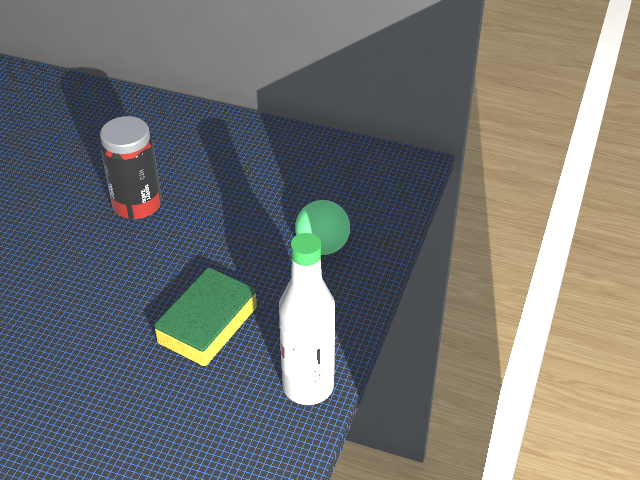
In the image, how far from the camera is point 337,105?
1.487m

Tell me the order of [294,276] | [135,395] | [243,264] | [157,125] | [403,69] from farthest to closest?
[157,125]
[403,69]
[243,264]
[135,395]
[294,276]

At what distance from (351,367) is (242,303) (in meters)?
0.152

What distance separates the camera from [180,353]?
1.200m

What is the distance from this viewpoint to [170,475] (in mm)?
1087

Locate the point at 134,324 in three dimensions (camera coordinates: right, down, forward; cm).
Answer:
(-22.7, 10.3, 123.7)

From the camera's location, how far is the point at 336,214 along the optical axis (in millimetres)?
1279

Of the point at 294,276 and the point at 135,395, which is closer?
the point at 294,276

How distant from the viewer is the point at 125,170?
4.261ft

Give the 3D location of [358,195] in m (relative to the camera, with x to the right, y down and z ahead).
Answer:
(0.053, -0.062, 1.401)

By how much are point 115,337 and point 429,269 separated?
613 mm

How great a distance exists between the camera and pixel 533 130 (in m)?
2.798

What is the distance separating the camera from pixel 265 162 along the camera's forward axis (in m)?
1.451

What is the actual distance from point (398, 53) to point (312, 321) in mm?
492

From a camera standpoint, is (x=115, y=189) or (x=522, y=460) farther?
(x=522, y=460)

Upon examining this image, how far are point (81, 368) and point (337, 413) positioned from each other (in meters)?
0.307

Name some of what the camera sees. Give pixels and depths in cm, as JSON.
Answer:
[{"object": "jar", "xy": [130, 167], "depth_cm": 129.6}, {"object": "bottle", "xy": [307, 326], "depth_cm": 105.4}]

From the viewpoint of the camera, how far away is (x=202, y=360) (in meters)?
1.182
